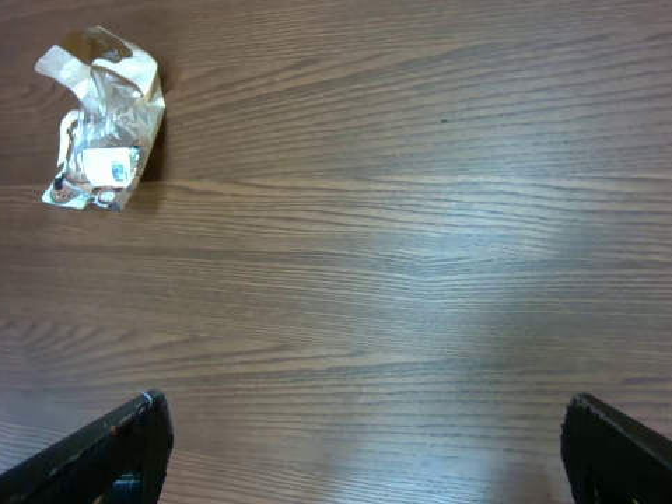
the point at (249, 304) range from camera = 465 mm.
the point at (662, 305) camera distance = 346 mm.
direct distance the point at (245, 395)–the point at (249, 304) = 91 mm.
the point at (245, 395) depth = 463 mm.
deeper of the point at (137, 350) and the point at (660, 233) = The point at (137, 350).
